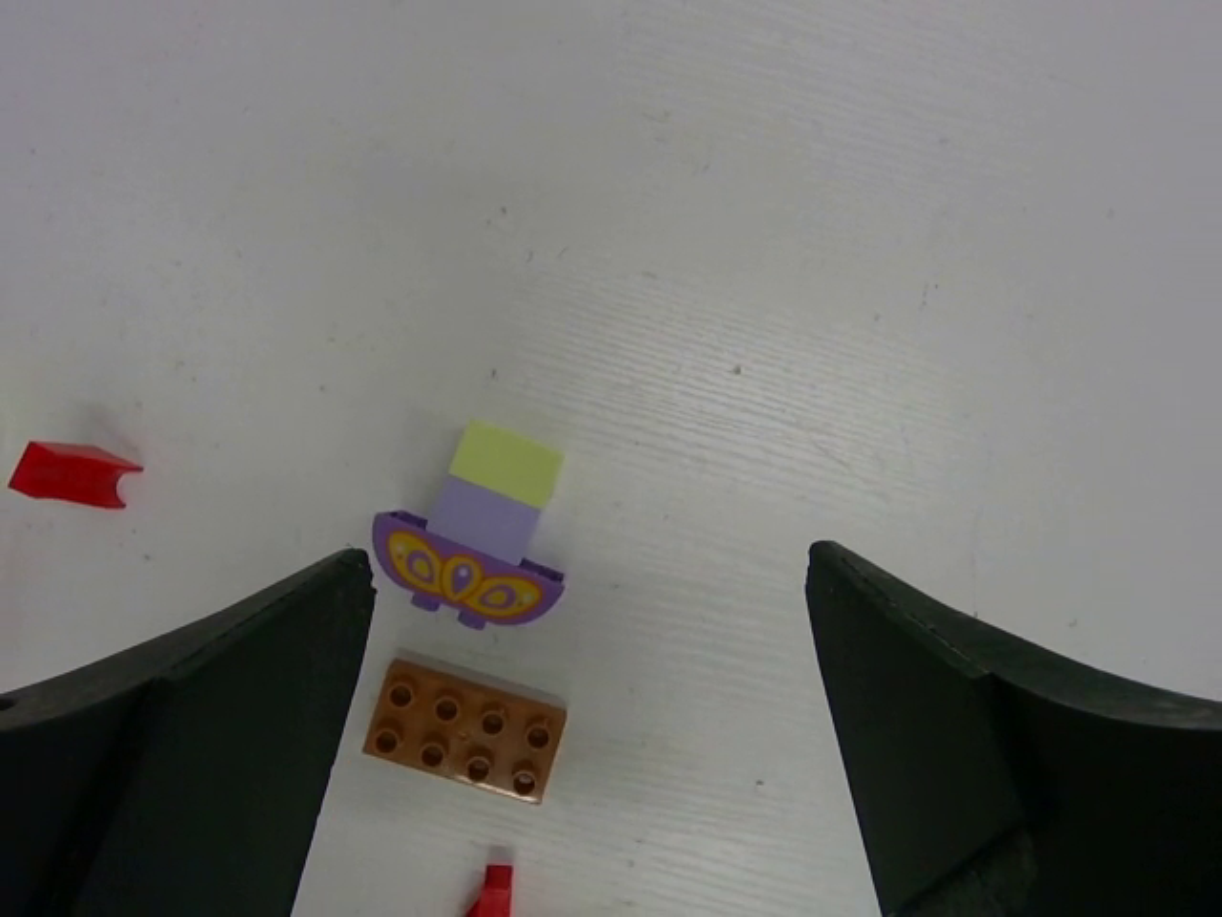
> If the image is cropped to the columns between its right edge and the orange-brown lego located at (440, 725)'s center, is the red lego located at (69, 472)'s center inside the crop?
no
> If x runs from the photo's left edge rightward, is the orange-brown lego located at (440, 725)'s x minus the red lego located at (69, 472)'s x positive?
yes
